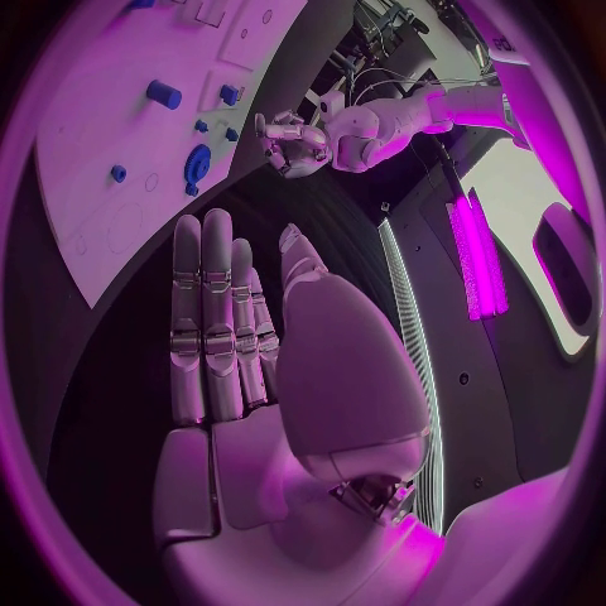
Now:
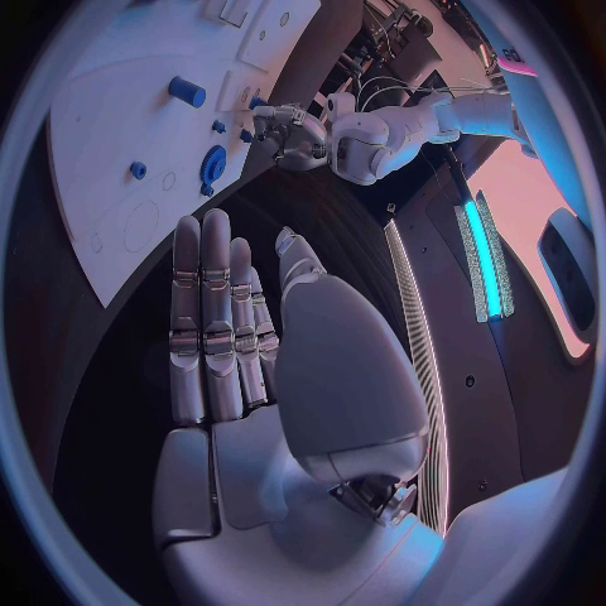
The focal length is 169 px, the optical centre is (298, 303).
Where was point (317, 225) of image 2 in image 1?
[309, 224]
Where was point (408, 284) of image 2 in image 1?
[402, 282]
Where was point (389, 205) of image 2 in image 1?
[383, 204]
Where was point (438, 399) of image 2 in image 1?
[433, 397]
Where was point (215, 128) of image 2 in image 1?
[197, 127]
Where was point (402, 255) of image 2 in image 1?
[395, 254]
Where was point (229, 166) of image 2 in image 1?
[214, 164]
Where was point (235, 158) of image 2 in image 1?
[221, 157]
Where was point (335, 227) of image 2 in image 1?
[327, 226]
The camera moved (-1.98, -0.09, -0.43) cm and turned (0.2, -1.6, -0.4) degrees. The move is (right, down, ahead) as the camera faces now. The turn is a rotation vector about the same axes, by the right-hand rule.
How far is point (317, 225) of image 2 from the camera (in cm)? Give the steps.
Same point in image 1: (309, 224)
Lens distortion: too large to triangulate
Depth ≈ 124.2 cm
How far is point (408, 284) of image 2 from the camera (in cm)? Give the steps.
Same point in image 1: (402, 282)
Lens distortion: too large to triangulate
Depth ≈ 168.0 cm
